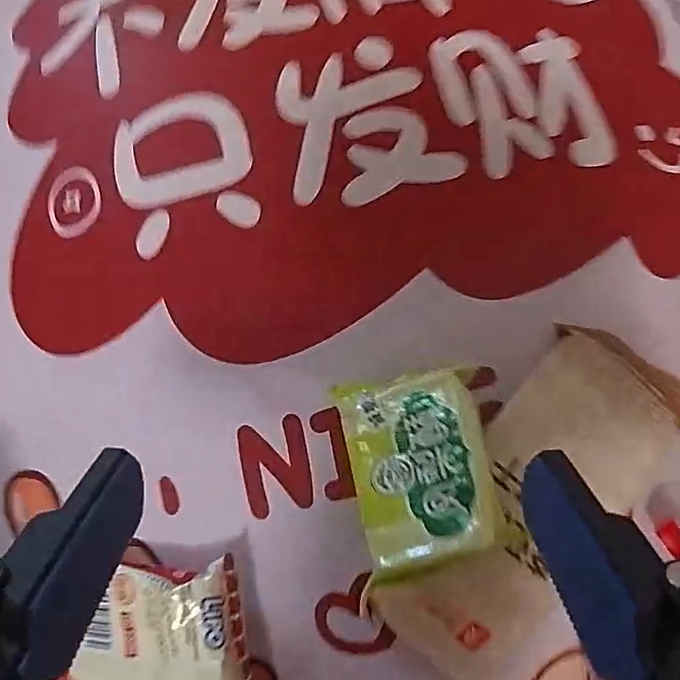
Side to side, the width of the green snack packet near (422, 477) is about 0.04 m.
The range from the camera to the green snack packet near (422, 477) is 0.15 m.
